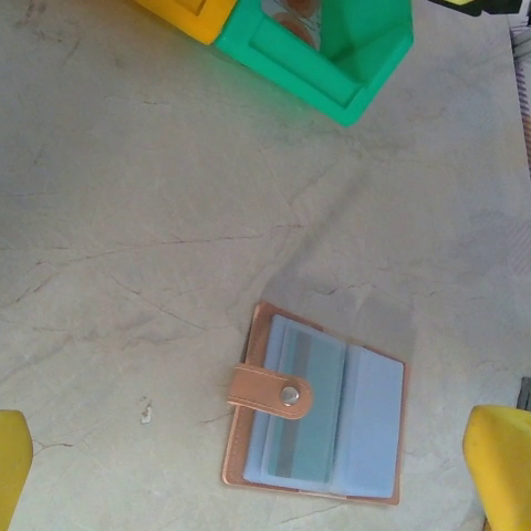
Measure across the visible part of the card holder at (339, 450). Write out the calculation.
Real size ≈ 9.8 cm
Edges: (308, 493), (328, 333)
Apparent size = √((328 - 308)² + (493 - 333)²) = 161 px
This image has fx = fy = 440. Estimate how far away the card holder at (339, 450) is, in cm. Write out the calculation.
Distance = focal length · real size / apparent size = 440 · 9.8 / 161 = 26.8 cm
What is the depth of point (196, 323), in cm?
24.0
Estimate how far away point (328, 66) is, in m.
0.278
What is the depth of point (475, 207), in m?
0.490
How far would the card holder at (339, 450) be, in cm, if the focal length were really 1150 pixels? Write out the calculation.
Distance = focal length · real size / apparent size = 1150 · 9.8 / 161 = 70.0 cm
